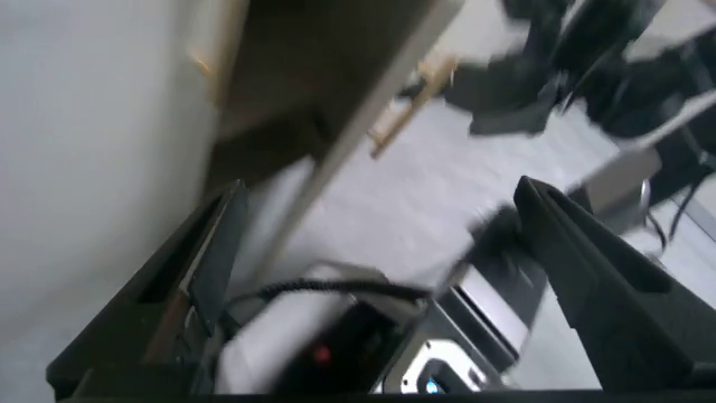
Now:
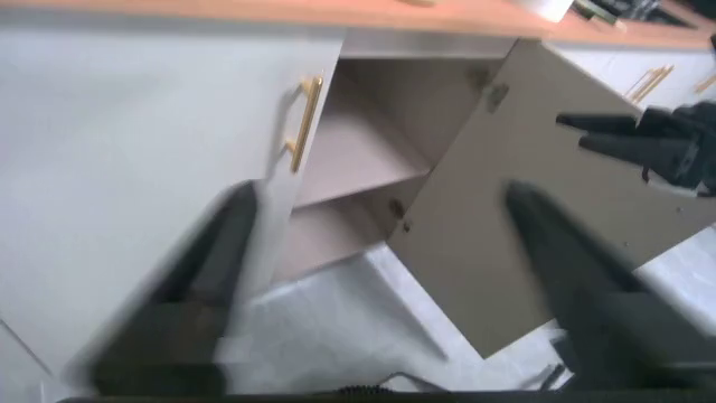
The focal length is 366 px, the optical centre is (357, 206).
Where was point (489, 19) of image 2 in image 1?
out of view
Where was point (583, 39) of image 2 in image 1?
out of view
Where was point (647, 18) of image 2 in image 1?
out of view
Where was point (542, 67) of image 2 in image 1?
out of view
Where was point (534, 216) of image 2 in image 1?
on the gripper
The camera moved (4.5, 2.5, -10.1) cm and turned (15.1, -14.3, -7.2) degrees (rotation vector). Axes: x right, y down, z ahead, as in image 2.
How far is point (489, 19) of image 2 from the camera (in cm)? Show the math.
In image 1: out of view, so can't triangulate
Depth by eye ≈ 51.4 cm
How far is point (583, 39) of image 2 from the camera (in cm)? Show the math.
In image 1: out of view, so can't triangulate
Depth by eye ≈ 65.2 cm
